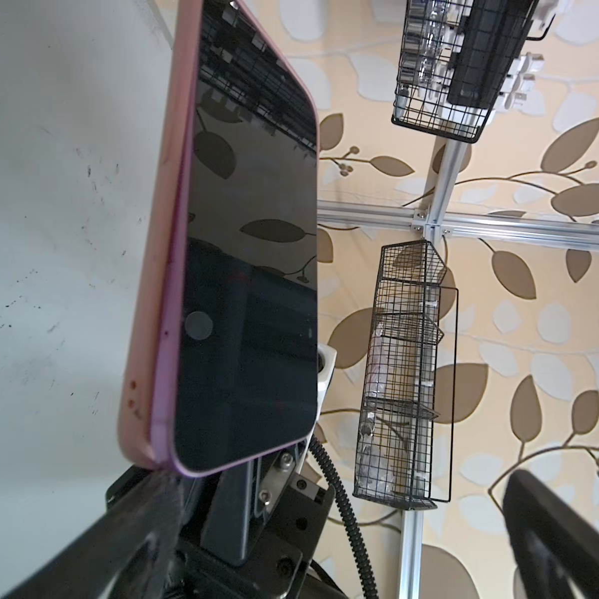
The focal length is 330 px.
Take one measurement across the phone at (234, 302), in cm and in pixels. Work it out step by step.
True size ≈ 14.5 cm
Edge pixels: (210, 473), (271, 43)
Size in pixels = sqrt((271 - 210)^2 + (473 - 43)^2) = 434 px
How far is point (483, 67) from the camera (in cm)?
27.4
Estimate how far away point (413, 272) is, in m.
0.676
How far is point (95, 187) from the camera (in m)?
0.359
